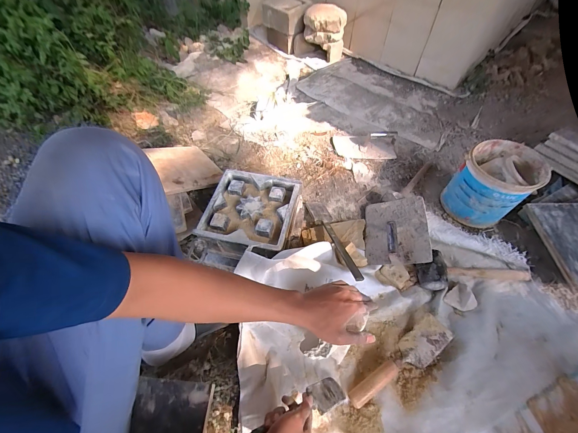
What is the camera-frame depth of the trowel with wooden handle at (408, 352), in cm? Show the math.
Opposite edges: (436, 317), (355, 408)
True span parallel to the image plane ~ 26.8 cm
Apparent span = sqrt((436 - 355)**2 + (408 - 317)**2) = 122 px
Focal length ~ 250 px
Distance from the camera = focal length * true span / apparent span = 250 * 26.8 / 122 = 54.9 cm
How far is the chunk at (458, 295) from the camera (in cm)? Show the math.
Opposite edges: (452, 287), (473, 309)
True span parallel to the image plane ~ 7.6 cm
Apparent span = sqrt((473 - 452)**2 + (309 - 287)**2) = 30 px
Distance from the camera = focal length * true span / apparent span = 250 * 7.6 / 30 = 63.3 cm
